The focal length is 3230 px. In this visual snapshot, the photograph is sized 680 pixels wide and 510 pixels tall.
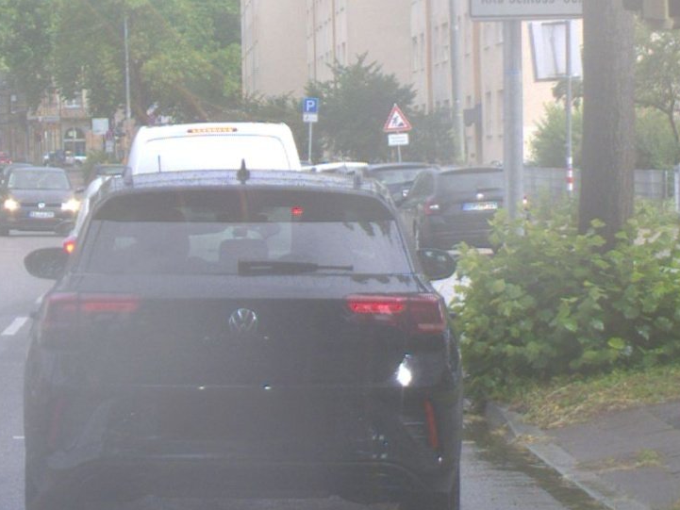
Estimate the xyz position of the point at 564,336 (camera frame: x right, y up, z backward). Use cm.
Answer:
(141, -51, -2037)

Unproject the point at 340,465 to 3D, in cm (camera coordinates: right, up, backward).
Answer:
(0, -80, -1235)

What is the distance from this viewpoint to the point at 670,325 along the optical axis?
66.7ft

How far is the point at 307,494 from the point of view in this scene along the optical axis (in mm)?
12393

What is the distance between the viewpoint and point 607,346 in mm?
20178

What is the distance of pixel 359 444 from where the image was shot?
12.4 m

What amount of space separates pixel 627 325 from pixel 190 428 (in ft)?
28.3

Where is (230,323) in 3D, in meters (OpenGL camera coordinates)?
(-0.42, -0.26, -12.36)

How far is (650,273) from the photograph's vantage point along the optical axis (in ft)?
66.8

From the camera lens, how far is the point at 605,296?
20.5m

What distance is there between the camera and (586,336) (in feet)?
65.9

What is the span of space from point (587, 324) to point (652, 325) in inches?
20.0

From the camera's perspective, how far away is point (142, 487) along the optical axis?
12373mm

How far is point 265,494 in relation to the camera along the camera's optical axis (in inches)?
493

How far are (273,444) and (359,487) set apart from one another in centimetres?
40
